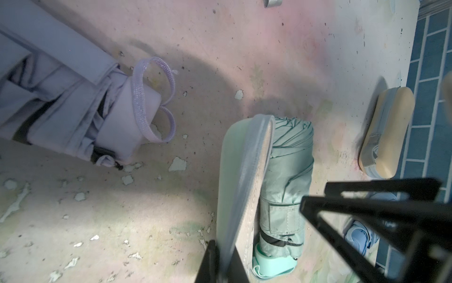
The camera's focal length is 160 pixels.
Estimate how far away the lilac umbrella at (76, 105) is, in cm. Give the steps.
Physical span ≈ 6.1 cm
Endpoints: (63, 153), (94, 43)
Span in pixels = sqrt((94 - 63)^2 + (153 - 43)^2) = 114 px
Distance from the camera = focal length * physical span / span in pixels = 160 * 6.1 / 114 = 8.6 cm
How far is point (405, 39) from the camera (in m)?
0.40
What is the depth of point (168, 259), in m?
0.15
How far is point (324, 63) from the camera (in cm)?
23.7
